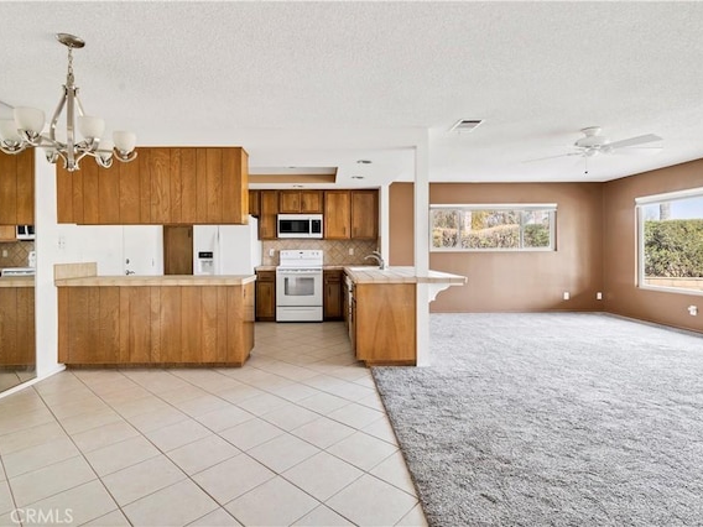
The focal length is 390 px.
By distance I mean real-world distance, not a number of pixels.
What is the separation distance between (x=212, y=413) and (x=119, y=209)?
2.32 m

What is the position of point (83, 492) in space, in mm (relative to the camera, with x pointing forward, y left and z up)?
(1744, 1229, -1052)

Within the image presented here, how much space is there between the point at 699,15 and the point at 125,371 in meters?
4.63

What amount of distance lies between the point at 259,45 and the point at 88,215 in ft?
8.84

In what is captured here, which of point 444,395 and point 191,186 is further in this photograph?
point 191,186

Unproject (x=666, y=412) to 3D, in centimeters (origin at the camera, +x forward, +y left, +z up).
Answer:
(268, -214, -101)

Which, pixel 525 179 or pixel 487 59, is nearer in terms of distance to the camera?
pixel 487 59

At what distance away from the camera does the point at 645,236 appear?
6004mm

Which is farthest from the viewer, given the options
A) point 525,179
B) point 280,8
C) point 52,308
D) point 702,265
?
point 525,179

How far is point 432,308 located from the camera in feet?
22.0

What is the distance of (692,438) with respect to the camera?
90.7 inches

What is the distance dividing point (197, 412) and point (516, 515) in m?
2.02

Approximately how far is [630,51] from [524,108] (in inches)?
36.6

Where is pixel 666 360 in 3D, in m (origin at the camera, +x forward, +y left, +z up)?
(3.91, -3.12, -0.96)

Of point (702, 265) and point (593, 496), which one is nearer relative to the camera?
point (593, 496)

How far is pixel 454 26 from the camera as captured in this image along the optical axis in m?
1.90

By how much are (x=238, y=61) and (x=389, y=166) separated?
2843 millimetres

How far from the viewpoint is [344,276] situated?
5.94 m

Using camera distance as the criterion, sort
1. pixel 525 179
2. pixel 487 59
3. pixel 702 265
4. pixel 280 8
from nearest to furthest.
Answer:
pixel 280 8 < pixel 487 59 < pixel 702 265 < pixel 525 179

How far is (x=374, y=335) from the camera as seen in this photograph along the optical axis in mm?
3709

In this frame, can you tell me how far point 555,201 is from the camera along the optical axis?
6.75m

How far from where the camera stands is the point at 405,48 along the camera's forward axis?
82.7 inches

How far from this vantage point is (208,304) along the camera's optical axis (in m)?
3.62
